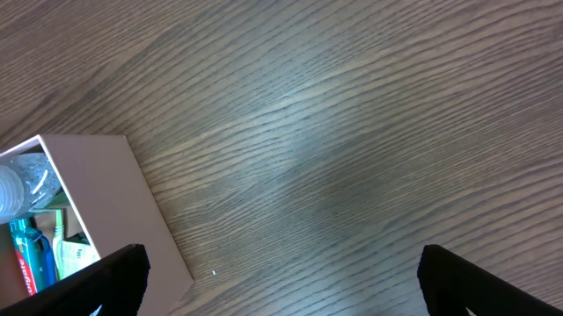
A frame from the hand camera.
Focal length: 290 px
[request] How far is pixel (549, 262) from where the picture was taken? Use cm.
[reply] 27.8
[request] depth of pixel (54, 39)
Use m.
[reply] 0.325
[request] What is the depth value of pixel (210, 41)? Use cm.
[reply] 30.5
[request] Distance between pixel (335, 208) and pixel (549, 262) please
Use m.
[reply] 0.213
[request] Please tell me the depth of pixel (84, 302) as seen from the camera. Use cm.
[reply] 6.7
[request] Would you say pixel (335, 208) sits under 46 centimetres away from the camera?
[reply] Yes
